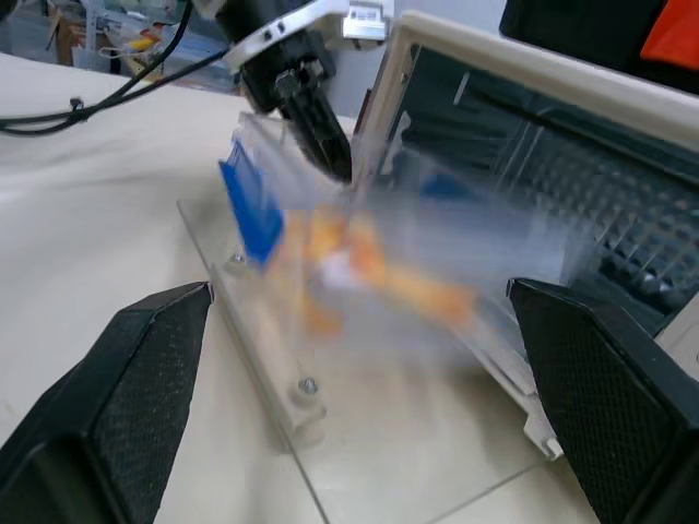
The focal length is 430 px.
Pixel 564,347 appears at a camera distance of 7.7 centimeters.
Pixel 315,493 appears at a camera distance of 18.9 centimeters.
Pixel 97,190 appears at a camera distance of 35.7 centimeters.
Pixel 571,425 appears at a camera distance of 7.5 centimeters.
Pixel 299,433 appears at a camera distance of 21.0 centimeters.
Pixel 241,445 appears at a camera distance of 19.9 centimeters.
